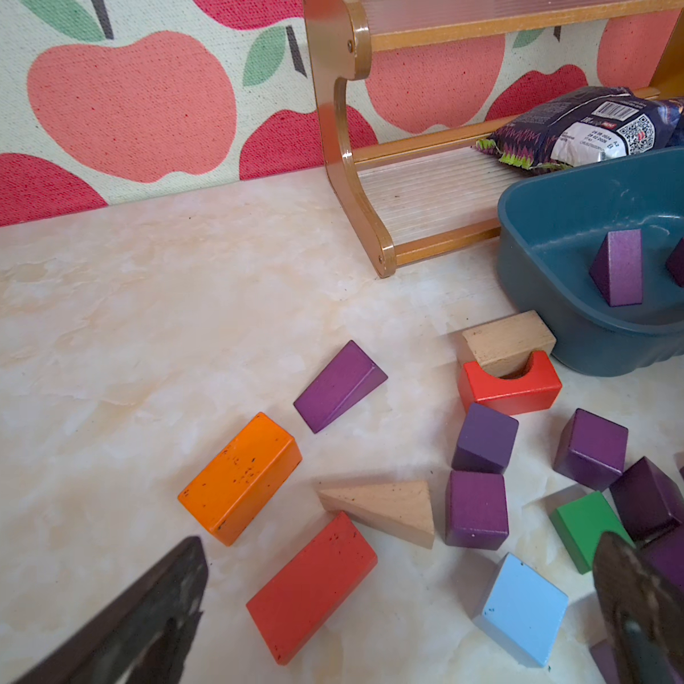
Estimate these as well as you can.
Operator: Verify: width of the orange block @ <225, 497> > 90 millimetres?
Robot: no
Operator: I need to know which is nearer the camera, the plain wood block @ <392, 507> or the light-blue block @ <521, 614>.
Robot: The light-blue block, it seems.
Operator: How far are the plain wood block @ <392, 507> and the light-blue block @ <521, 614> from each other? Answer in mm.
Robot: 72 millimetres or so.
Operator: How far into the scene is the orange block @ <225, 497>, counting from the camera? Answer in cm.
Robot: Depth: 20.1 centimetres.
